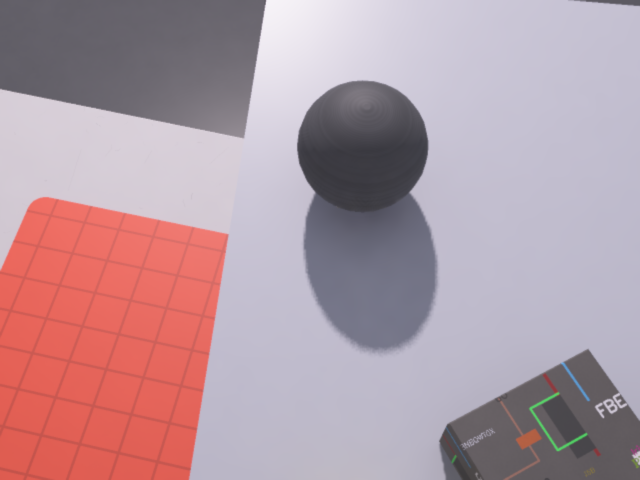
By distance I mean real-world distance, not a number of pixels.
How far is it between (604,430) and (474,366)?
70mm

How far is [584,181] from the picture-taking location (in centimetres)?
49.3

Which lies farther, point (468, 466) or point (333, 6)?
point (333, 6)

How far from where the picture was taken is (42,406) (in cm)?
72.4

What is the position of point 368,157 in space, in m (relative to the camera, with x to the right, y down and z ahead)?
(0.023, -0.039, 0.428)

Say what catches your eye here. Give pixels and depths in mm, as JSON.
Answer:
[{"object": "ball", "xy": [362, 146], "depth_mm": 428}]

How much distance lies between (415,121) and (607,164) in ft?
0.42

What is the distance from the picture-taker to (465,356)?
443 millimetres

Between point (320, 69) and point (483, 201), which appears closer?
point (483, 201)

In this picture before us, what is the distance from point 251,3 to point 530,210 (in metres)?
1.44

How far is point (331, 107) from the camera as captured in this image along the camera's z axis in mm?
436

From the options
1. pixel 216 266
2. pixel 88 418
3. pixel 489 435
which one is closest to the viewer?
pixel 489 435

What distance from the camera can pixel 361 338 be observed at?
44.6cm

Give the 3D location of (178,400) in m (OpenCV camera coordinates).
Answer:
(-0.114, 0.129, 0.728)

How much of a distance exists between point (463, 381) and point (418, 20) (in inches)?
9.01

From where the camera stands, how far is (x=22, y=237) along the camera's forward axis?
79.6 cm

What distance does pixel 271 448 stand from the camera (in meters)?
0.42

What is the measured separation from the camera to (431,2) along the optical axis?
0.55 metres
